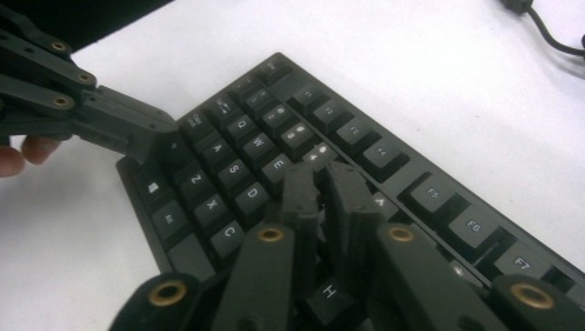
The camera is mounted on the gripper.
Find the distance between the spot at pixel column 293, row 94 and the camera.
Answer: about 18 centimeters
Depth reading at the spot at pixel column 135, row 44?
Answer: about 28 centimeters
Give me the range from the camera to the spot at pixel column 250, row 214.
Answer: about 14 centimeters
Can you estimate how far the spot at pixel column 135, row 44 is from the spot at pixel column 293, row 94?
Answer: about 19 centimeters
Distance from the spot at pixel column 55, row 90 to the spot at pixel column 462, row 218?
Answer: about 19 centimeters
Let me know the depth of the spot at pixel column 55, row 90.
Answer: about 14 centimeters
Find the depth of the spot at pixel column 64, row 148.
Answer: about 22 centimeters
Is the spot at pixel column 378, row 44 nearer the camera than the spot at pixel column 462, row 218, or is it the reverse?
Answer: the spot at pixel column 462, row 218
